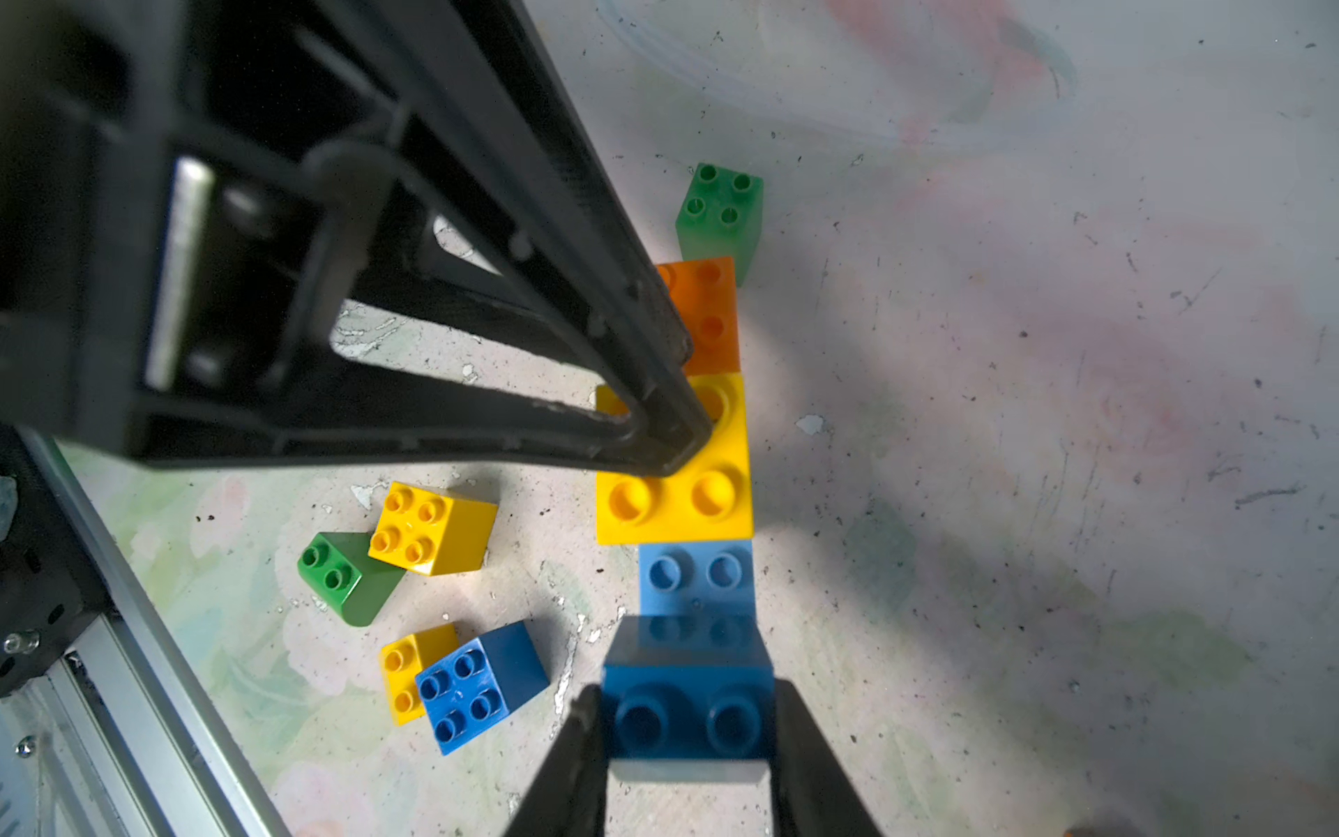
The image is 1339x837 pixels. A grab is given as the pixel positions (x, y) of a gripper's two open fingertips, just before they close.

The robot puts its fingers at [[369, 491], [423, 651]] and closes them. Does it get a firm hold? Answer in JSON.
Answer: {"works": false, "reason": "slips"}

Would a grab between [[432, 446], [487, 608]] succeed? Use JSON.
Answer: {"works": true}

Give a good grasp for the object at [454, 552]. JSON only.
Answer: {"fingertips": [[418, 456], [486, 606]]}

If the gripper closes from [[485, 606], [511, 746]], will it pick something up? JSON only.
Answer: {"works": true}

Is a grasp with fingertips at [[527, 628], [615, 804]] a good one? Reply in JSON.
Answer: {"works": false, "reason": "finger_hits_object"}

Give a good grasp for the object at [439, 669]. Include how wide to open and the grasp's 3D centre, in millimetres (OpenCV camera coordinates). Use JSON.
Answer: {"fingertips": [[481, 621], [515, 731]], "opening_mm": 47, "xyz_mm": [-81, 102, 214]}

